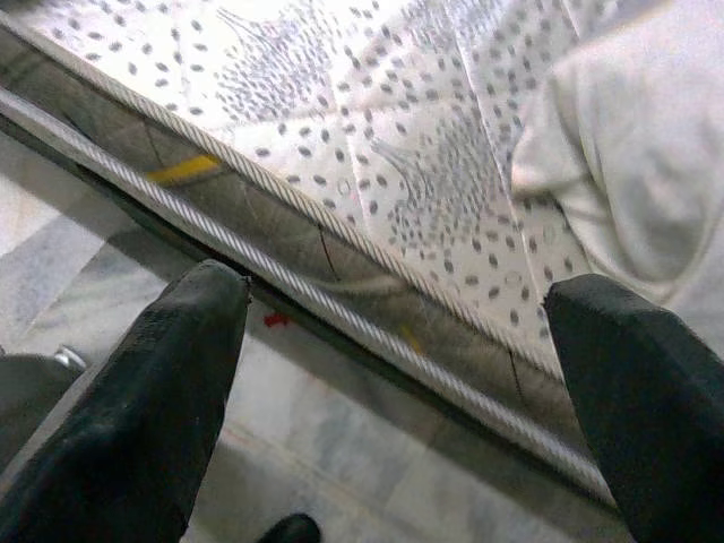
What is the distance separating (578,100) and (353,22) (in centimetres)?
16.9

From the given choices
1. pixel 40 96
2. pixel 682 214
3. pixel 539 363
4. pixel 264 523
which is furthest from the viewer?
pixel 264 523

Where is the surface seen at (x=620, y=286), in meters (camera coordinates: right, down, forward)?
(0.050, 0.004, 0.089)

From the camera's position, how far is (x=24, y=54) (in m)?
0.330

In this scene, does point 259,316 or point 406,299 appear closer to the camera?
point 406,299

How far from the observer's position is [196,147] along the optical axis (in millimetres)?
309

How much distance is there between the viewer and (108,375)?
0.200ft

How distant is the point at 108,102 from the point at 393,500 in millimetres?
590

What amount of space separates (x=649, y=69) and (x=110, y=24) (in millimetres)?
349

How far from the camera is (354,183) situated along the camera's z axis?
0.303 m

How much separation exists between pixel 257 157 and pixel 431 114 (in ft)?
0.404

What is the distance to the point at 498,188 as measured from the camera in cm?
30.8

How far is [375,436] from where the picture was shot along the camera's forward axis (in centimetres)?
66.3

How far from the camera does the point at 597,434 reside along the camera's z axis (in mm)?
83

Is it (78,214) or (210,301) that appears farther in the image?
(78,214)

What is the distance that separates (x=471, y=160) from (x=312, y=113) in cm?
11.2

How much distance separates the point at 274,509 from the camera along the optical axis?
0.632 metres

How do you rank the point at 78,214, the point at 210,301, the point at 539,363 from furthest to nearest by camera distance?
the point at 78,214
the point at 539,363
the point at 210,301

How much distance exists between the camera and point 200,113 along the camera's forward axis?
311 mm

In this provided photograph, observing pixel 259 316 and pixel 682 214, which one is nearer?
pixel 682 214

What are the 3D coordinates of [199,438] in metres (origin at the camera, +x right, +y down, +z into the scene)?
(-0.026, 0.028, 0.076)

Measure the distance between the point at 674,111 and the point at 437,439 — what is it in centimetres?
54.6

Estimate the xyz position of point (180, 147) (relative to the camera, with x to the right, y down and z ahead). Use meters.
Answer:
(-0.123, -0.082, 0.314)
